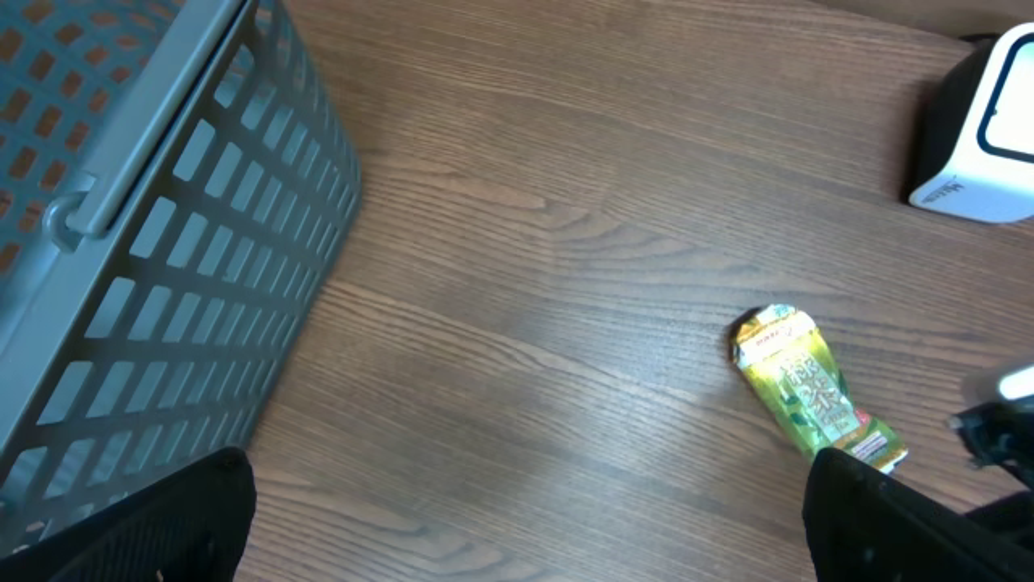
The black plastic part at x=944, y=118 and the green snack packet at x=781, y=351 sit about 23.2 cm from each other.
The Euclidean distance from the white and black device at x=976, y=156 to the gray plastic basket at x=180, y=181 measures 50.7 cm.
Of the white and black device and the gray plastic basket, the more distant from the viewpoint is the white and black device.
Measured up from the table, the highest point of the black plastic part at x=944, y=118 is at 7.3 cm.
